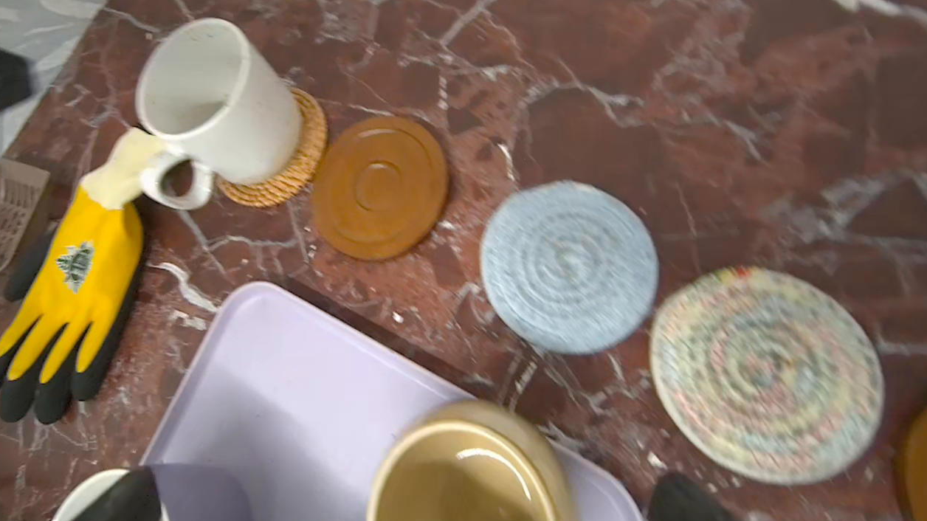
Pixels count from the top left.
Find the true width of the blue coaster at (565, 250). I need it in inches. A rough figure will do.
Maybe 4 in.
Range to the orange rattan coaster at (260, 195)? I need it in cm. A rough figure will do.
I'd estimate 41 cm.
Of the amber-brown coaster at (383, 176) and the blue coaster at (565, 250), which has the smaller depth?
That's the blue coaster.
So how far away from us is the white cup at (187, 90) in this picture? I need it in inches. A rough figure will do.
I'd say 15 in.
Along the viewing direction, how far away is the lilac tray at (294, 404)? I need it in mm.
That's 351 mm.
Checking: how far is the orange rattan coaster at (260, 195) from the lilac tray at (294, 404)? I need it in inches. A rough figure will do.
It's about 6 in.
